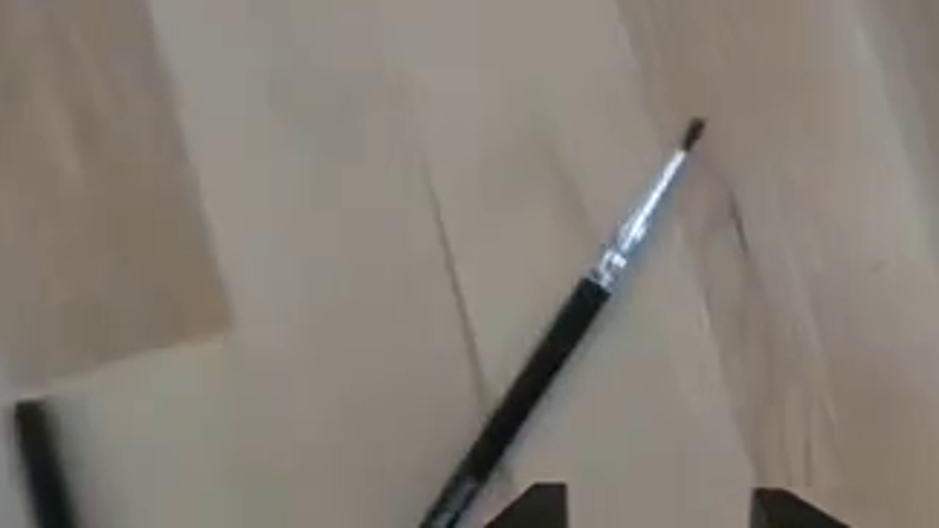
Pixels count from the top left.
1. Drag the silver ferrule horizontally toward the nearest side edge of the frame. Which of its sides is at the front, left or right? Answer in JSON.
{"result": "right"}
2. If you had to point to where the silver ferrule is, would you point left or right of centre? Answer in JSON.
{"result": "right"}
